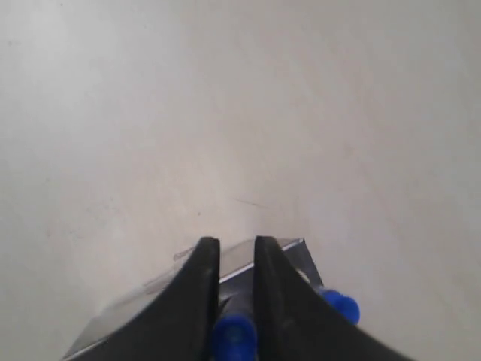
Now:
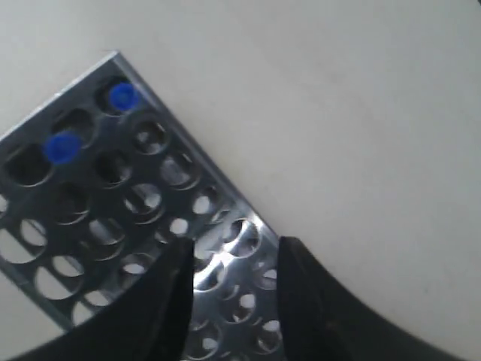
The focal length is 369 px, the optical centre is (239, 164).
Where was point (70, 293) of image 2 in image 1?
out of view
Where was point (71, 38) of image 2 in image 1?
[232, 179]
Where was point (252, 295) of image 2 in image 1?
out of view
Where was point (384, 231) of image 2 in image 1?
out of view
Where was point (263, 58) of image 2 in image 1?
[418, 252]
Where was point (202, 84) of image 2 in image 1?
[346, 262]
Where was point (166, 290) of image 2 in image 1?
on the gripper
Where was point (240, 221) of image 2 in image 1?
out of view
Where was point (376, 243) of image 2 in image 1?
out of view
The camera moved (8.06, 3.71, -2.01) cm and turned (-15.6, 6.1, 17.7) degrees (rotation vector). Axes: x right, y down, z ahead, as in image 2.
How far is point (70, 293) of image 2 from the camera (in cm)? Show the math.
Same point in image 1: out of view, so can't triangulate
Estimated depth ≈ 18.6 cm
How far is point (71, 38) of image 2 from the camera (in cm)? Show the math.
Same point in image 1: (232, 179)
Lens distortion: small
Without the rotation = (232, 179) rotated by (15.6, -6.1, -17.7) degrees = (181, 86)
Shift in x = 181 − 71 = 110 px
Pixels from centre = 181 − 239 = -58 px
Depth = (focal length × move right − pixels from centre × move ahead) ÷ shift = (369 × 8.06 − (-58) × (-2.01)) ÷ 110 = (2974.14 − 116.58) ÷ 110 = 2857.56 ÷ 110 = 26.0 cm
